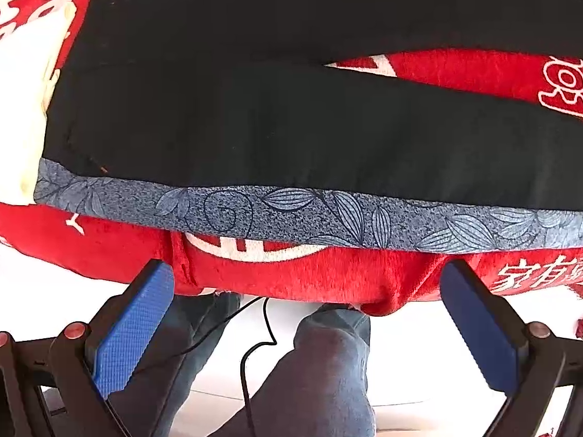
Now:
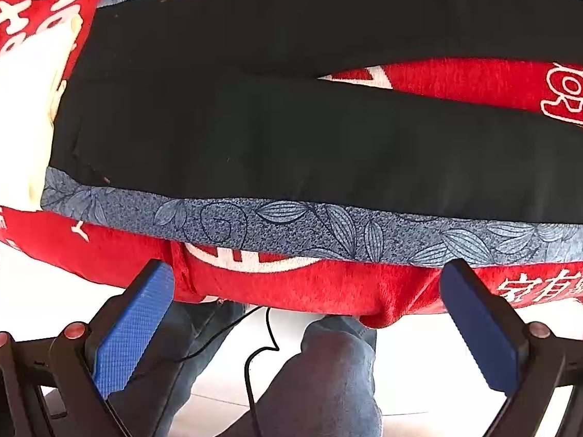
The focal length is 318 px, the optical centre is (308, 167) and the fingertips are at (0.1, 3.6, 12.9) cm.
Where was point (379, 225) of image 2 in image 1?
[386, 212]
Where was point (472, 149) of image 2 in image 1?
[474, 137]
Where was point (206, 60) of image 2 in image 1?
[207, 47]
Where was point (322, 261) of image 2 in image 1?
[329, 249]
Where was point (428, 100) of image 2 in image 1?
[432, 88]
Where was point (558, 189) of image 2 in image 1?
[558, 176]
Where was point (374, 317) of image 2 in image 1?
[378, 304]
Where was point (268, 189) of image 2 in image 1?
[274, 176]
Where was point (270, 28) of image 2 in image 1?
[273, 16]
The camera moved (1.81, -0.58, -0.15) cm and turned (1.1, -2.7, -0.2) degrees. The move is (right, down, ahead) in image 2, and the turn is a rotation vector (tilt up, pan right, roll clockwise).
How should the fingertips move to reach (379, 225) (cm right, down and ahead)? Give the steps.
Same point in image 1: (386, 212)
Lens distortion: small
Corrected for the turn = (386, 212) rotated by (-1.1, 2.7, 0.2) degrees = (402, 219)
Disparity in x = 402 - 379 = 23 px
Pixels from centre = 402 - 308 = 94 px
Depth = (focal length * move right - pixels from centre * move ahead) / disparity = (318 * 1.81 - 94 * (-0.15)) / 23 = (575.58 - (-14.1)) / 23 = 589.68 / 23 = 25.6 cm
Right of the camera ~ 5.9 cm
Down from the camera ~ 4.8 cm
Offset = (right, down, depth) - fingertips = (5.9, 4.8, 25.6) - (0.1, 3.6, 12.9) = (5.8, 1.2, 12.7) cm
Would the fingertips close on that exact spot? no
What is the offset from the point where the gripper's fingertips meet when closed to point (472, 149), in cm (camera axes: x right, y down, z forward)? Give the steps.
Same point in image 1: (474, 137)
Lens distortion: too large to triangulate
Estimated depth ~ 24.7 cm
Right of the camera ~ 14.1 cm
Down from the camera ~ -1.6 cm
Offset = (right, down, depth) - fingertips = (14.1, -1.6, 24.7) - (0.1, 3.6, 12.9) = (14.0, -5.2, 11.8) cm
Would the fingertips close on that exact spot? no
